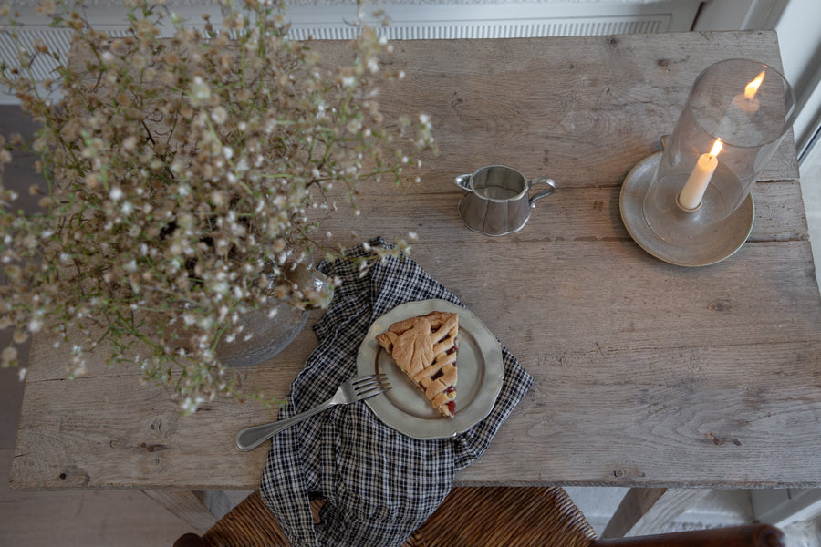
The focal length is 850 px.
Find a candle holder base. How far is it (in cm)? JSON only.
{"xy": [664, 247], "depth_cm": 104.3}
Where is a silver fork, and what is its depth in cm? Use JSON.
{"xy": [339, 397], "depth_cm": 96.4}
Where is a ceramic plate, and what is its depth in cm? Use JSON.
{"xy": [411, 399], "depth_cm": 96.9}
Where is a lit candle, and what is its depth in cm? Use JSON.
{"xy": [700, 179], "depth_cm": 101.1}
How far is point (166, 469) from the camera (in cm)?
95.4
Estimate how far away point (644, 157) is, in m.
1.096
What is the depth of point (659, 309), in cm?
101.7
